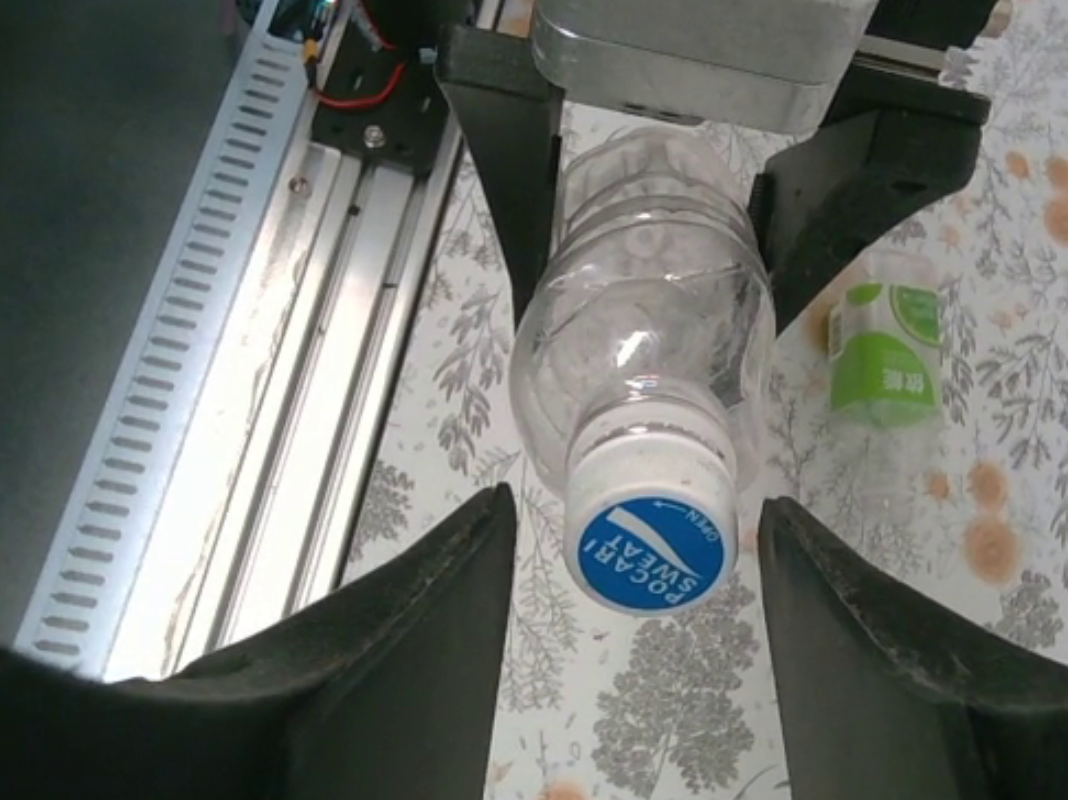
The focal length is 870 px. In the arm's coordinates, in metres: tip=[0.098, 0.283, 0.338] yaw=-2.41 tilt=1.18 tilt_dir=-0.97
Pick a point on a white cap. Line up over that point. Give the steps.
White cap: at (655, 539)
Going straight down, the gripper lands at: (635, 514)
Gap right in the picture ≈ 0.001 m
Gap up in the picture ≈ -0.005 m
Picture right, in the arm's axes = (cos(yaw), sin(yaw)) = (cos(-2.41), sin(-2.41)) = (-0.744, -0.668)
Picture up, in the arm's axes = (-sin(yaw), cos(yaw)) = (0.668, -0.744)
Move = gap right · picture right + gap up · picture up = 0.001 · (-0.744, -0.668) + (-0.005) · (0.668, -0.744) = (-0.004, 0.003) m
New position = tip + move = (0.098, 0.283) + (-0.004, 0.003) = (0.094, 0.286) m
Distance to move = √((-0.004)² + 0.003²) = 0.005 m
Lined up before the move (within 0.02 m)? 0.005 < 0.02, so yes
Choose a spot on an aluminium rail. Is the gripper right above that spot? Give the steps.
Aluminium rail: at (293, 319)
Going straight down, the gripper lands at: (635, 514)
Gap right in the picture ≈ -0.099 m
Gap up in the picture ≈ 0.152 m
Picture right, in the arm's axes = (cos(yaw), sin(yaw)) = (cos(-2.41), sin(-2.41)) = (-0.744, -0.668)
Picture up, in the arm's axes = (-sin(yaw), cos(yaw)) = (0.668, -0.744)
Move = gap right · picture right + gap up · picture up = -0.099 · (-0.744, -0.668) + 0.152 · (0.668, -0.744) = (0.175, -0.047) m
New position = tip + move = (0.098, 0.283) + (0.175, -0.047) = (0.273, 0.236) m
Distance to move = √(0.175² + (-0.047)²) = 0.181 m
Lined up (within 0.02 m)? 0.181 ≥ 0.02, so no
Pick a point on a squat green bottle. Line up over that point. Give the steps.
Squat green bottle: at (888, 346)
Going straight down, the gripper lands at: (635, 514)
Gap right in the picture ≈ 0.228 m
Gap up in the picture ≈ 0.153 m
Picture right, in the arm's axes = (cos(yaw), sin(yaw)) = (cos(-2.41), sin(-2.41)) = (-0.744, -0.668)
Picture up, in the arm's axes = (-sin(yaw), cos(yaw)) = (0.668, -0.744)
Move = gap right · picture right + gap up · picture up = 0.228 · (-0.744, -0.668) + 0.153 · (0.668, -0.744) = (-0.067, -0.266) m
New position = tip + move = (0.098, 0.283) + (-0.067, -0.266) = (0.031, 0.017) m
Distance to move = √((-0.067)² + (-0.266)²) = 0.274 m
Lined up before the move (within 0.02 m)? 0.274 ≥ 0.02, so no
